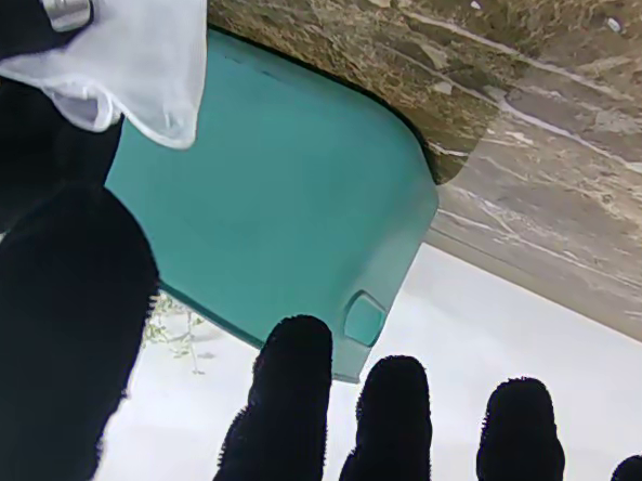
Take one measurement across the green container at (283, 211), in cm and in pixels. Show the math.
Actual size ≈ 14.6 cm
Opposite edges: (212, 320), (323, 77)
Size in pixels = √((323 − 212)² + (320 − 77)²) = 267 px
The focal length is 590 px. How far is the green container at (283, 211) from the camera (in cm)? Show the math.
Distance = focal length × actual size ÷ size in pixels = 590 × 14.6 ÷ 267 = 32.3 cm
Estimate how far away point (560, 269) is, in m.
0.46
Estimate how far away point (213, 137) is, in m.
0.33
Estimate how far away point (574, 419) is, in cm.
55.6
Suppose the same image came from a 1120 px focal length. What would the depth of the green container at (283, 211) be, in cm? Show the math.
Distance = focal length × actual size ÷ size in pixels = 1120 × 14.6 ÷ 267 = 61.2 cm
